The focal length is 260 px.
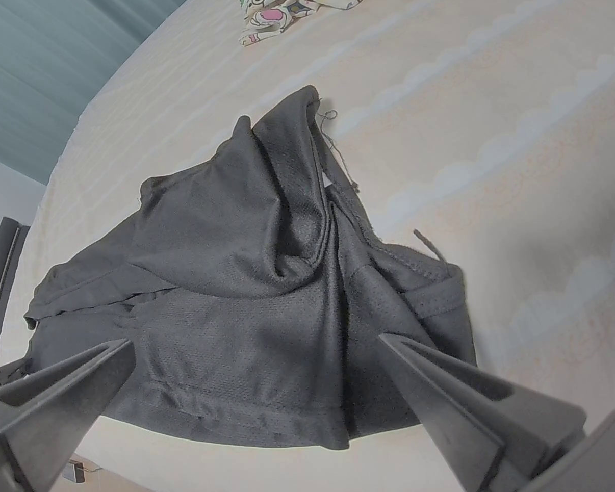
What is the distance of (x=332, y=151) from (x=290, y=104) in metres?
0.047

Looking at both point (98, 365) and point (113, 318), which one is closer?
point (98, 365)

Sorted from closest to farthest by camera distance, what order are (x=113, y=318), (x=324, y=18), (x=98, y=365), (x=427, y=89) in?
(x=98, y=365) < (x=427, y=89) < (x=113, y=318) < (x=324, y=18)

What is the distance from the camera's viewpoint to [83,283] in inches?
10.48

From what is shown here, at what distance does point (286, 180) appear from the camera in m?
0.167

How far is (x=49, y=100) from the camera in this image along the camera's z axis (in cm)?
105.9

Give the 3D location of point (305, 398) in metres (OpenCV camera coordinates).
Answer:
(0.002, 0.071, 0.118)

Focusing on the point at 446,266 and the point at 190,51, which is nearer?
the point at 446,266

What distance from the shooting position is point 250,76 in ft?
0.819

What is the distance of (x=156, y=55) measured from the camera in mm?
541

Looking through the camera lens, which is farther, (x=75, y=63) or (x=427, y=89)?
(x=75, y=63)

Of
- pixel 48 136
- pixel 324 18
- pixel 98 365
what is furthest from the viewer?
pixel 48 136

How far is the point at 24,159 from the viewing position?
1.314m

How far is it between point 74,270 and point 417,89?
46.1 cm

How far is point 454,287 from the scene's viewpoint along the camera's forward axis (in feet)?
0.356

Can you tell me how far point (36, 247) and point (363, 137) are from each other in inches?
33.66

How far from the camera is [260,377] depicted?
130 millimetres

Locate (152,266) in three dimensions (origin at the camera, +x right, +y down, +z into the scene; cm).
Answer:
(-12.4, 1.9, 19.1)

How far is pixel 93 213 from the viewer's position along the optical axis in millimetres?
350

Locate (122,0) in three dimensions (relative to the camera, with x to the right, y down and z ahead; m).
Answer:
(-0.899, -1.278, 0.785)

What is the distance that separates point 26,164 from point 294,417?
276.5 centimetres

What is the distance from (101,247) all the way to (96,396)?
0.294m

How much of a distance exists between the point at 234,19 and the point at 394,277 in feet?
1.595
